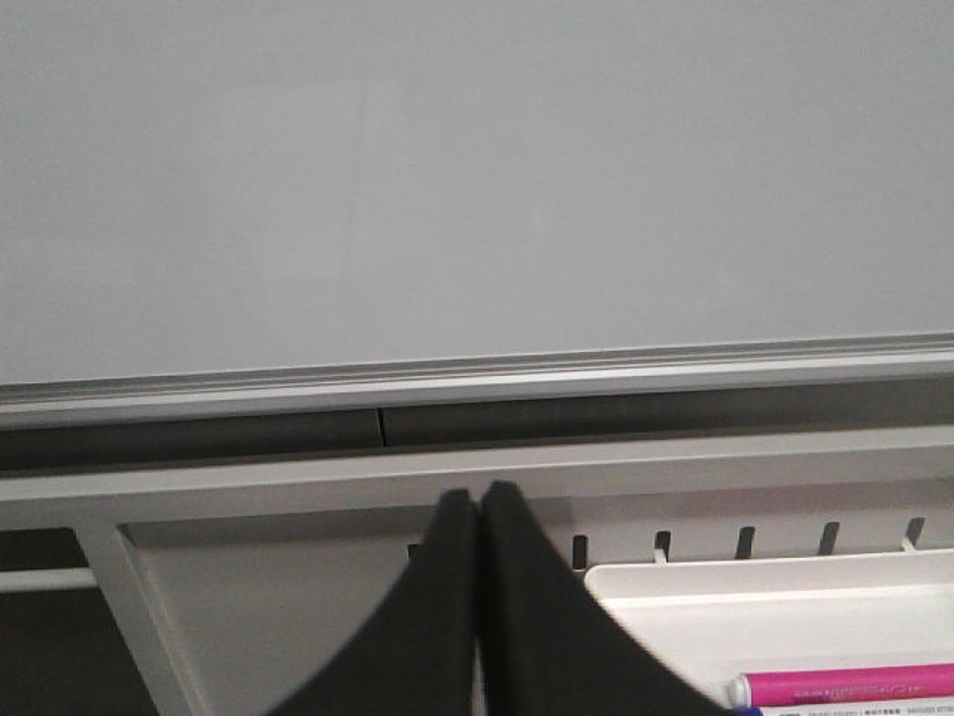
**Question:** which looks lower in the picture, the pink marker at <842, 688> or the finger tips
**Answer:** The pink marker at <842, 688>

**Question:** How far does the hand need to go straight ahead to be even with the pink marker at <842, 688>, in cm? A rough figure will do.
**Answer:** About 15 centimeters

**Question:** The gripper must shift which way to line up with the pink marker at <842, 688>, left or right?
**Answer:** Right

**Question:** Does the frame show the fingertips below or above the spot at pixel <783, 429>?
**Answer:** Below

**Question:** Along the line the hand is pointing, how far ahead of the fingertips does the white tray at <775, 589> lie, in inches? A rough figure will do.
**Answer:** About 8 inches

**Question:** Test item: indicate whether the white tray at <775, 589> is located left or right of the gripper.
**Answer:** Right

